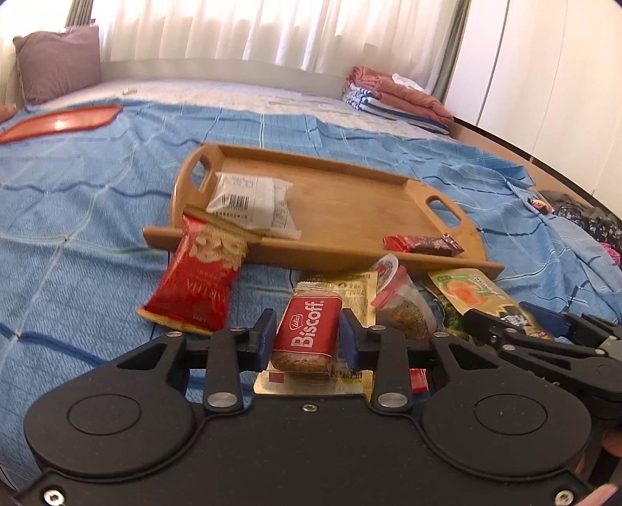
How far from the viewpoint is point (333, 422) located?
0.054m

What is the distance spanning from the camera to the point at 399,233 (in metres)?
0.333

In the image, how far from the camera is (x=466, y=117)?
1346 millimetres

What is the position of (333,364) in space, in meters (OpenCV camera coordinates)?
(0.011, 0.056, 0.127)

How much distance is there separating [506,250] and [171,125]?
2.111 feet

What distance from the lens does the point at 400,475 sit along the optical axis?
0.038 metres

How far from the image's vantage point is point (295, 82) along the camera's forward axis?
1.535 meters

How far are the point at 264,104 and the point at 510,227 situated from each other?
2.919 ft

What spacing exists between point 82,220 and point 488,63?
1753mm

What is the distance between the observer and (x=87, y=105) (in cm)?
59.7

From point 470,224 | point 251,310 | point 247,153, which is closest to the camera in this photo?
point 251,310

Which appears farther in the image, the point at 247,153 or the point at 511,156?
the point at 511,156

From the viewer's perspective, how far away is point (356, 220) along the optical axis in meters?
0.335

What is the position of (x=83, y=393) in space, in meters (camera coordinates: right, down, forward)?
(-0.057, 0.037, 0.049)

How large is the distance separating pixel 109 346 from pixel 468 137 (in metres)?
1.696

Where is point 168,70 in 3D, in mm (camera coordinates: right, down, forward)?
(-817, -1007, 1306)

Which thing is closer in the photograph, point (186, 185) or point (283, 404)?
point (283, 404)

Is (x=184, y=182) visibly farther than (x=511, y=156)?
No

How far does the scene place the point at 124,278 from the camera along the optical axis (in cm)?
18.4

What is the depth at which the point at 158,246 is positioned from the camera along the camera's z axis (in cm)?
20.6

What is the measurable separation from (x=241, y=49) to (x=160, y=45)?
48.4 centimetres

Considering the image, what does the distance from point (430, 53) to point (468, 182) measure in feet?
4.767

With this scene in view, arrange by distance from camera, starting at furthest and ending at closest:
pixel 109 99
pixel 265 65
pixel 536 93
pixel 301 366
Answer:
1. pixel 265 65
2. pixel 536 93
3. pixel 109 99
4. pixel 301 366
